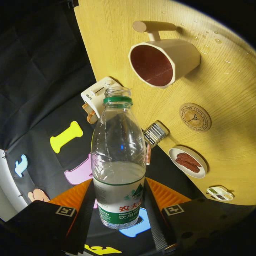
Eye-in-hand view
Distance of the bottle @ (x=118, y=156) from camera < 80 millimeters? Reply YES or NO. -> NO
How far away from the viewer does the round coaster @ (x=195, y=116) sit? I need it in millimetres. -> 258
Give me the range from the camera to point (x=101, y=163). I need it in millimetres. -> 101
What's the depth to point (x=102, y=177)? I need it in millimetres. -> 99
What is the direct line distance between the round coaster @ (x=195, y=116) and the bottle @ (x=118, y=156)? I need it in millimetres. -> 246
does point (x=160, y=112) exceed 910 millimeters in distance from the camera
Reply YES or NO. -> NO
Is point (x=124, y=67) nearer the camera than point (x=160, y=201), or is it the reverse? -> point (x=160, y=201)
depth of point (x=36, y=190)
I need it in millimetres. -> 575
